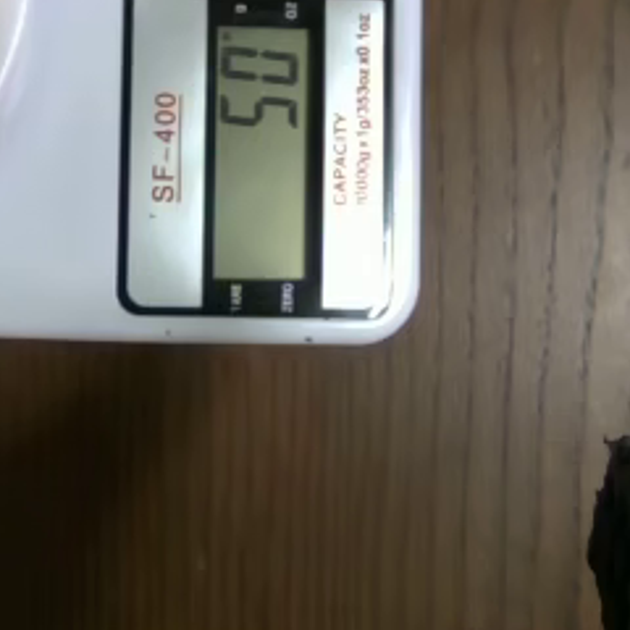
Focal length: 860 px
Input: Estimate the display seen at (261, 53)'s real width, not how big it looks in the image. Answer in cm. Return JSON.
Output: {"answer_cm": 1.8}
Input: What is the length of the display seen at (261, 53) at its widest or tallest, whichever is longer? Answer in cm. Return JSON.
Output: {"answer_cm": 5.1}
